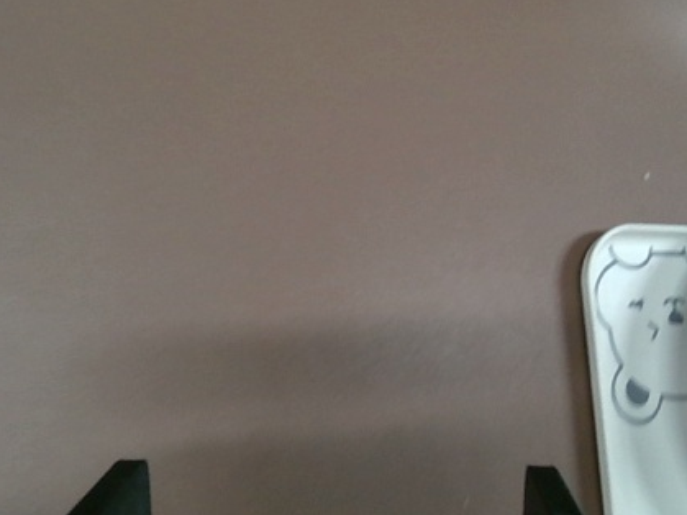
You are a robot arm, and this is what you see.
### is the tray at (635, 335) further away than 20 centimeters from cam
True or false?
True

### How far from point (612, 386) is point (473, 351)?
Around 9.0 centimeters

### Estimate the camera's range to point (597, 18).
Around 39.4 centimeters

### Is the separation between point (605, 446) and the camera under 21 centimeters? True or false?
False

### Work out how far point (30, 489) is from the camera's viewpoint.
Around 25.8 centimeters

### Which is more close to camera, point (612, 386) or point (194, 279)?
Point (194, 279)

### Camera distance of point (382, 194)?
Around 32.7 centimeters

